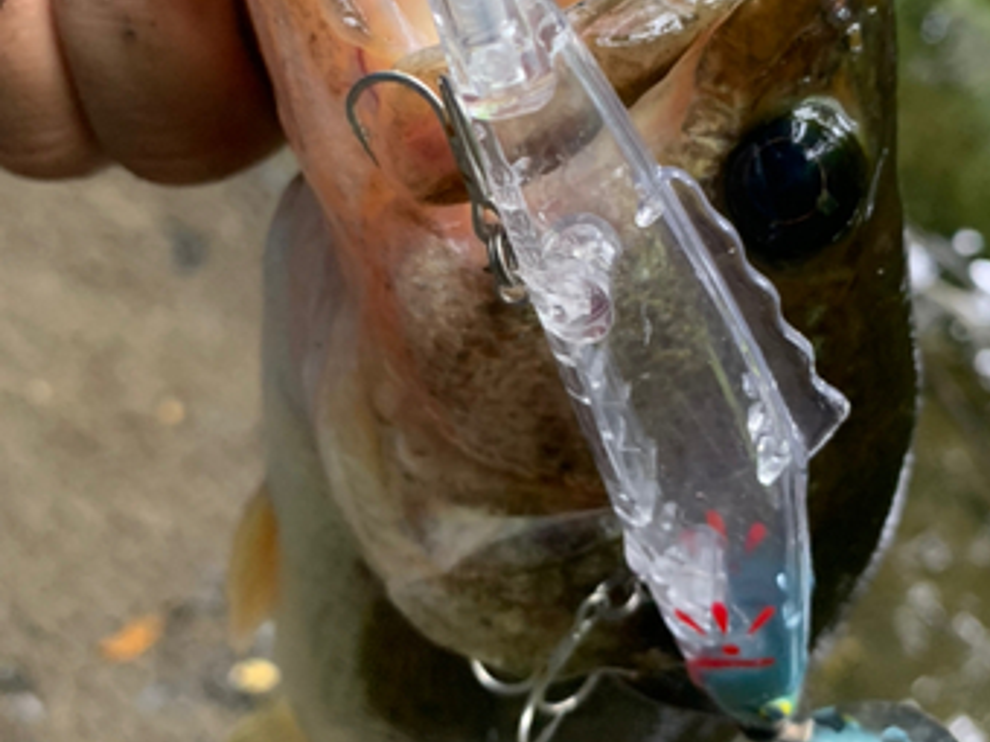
Depth of the treble hook located at (464, 164) from the viewer? about 0.139 meters
What distance is the point at (426, 475) from the camera at? about 0.183 meters
What's the distance from my viewpoint to the point at (726, 263)? about 0.148 meters
